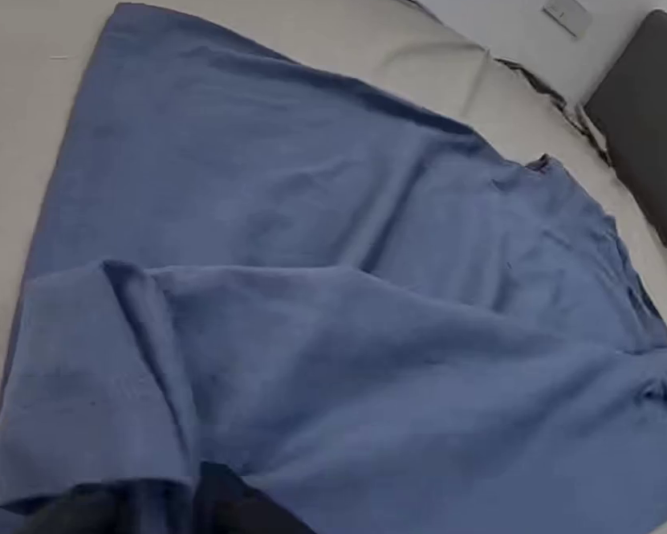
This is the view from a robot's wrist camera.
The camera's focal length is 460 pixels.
nearer the camera? the spot at pixel 345,250 or the spot at pixel 476,236 spot at pixel 345,250
Which object lies further away from the lens, the spot at pixel 293,163 or the spot at pixel 494,291? spot at pixel 494,291
is the spot at pixel 269,83 behind the spot at pixel 32,79 depth-wise
True or false? true
Range to the spot at pixel 544,110, in inches? Just the number. 41.0
How far do you reckon the spot at pixel 345,250 is from the spot at pixel 269,83, in inches? Just the number. 5.8
how far the spot at pixel 544,110 from the spot at pixel 293,163
[inches] Just the number. 39.9
